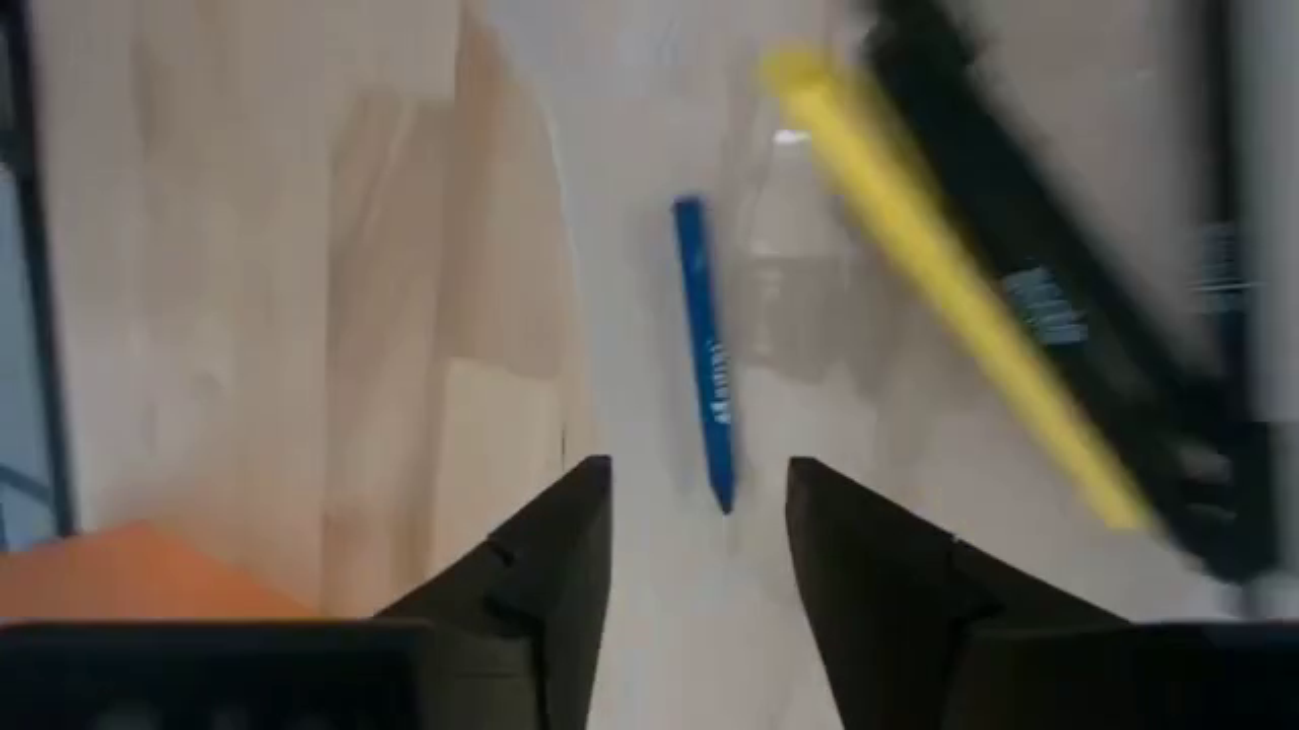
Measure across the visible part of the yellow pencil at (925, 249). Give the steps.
Physical size ≈ 14.1 cm
Edges: (792, 45), (1108, 527)
Size in pixels = sqrt((1108 - 792)^2 + (527 - 45)^2) = 576 px
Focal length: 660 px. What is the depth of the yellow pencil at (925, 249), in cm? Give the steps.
Distance = focal length * physical size / size in pixels = 660 * 14.1 / 576 = 16.2 cm
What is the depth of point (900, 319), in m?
0.167
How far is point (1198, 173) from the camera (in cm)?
14.0
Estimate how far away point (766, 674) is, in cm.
20.1
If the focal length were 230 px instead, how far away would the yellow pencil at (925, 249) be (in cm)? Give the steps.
Distance = focal length * physical size / size in pixels = 230 * 14.1 / 576 = 5.6 cm
